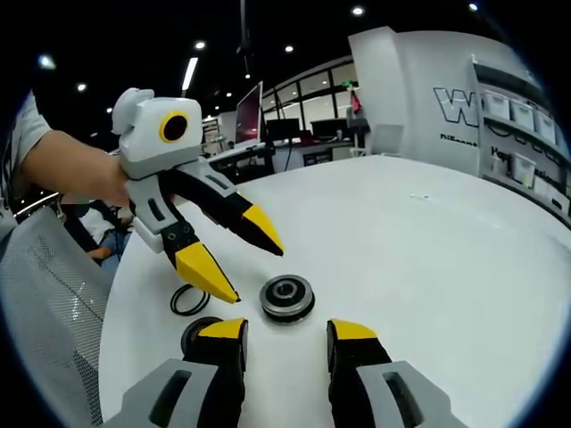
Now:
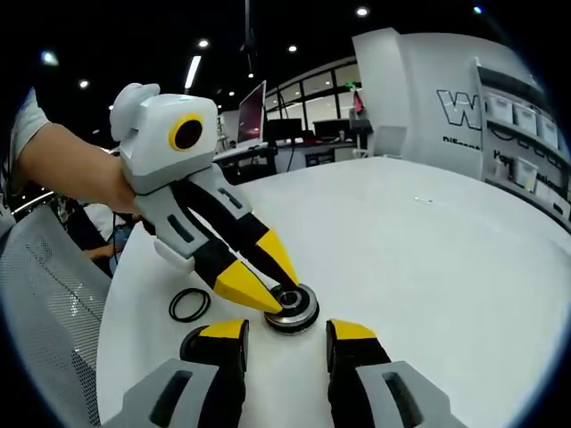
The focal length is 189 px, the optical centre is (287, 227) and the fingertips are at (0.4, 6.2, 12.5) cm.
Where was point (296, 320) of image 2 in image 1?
[293, 310]
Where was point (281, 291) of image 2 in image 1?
[278, 282]
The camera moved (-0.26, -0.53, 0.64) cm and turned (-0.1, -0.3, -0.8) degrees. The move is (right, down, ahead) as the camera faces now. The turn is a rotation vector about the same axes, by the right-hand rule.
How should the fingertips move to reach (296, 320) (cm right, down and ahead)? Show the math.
Same point in image 1: (293, 310)
Lens distortion: too large to triangulate
Estimated depth ~ 11.9 cm
Right of the camera ~ 0.7 cm
Down from the camera ~ 6.4 cm
Offset = (right, down, depth) - fingertips = (0.7, 6.4, 11.9) - (0.4, 6.2, 12.5) = (0.3, 0.2, -0.6) cm
Between the fingers? yes
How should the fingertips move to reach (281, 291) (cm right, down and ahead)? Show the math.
Same point in image 1: (278, 282)
Lens distortion: small
Corrected for the turn = (278, 282) rotated by (0.1, 0.3, 0.8) degrees = (278, 282)
Shift in y = 282 - 291 = -9 px, too small to triangulate
Estimated depth ~ 14.2 cm
Right of the camera ~ -0.5 cm
Down from the camera ~ 5.0 cm
Offset = (right, down, depth) - fingertips = (-0.5, 5.0, 14.2) - (0.4, 6.2, 12.5) = (-0.9, -1.2, 1.7) cm
Between the fingers? no
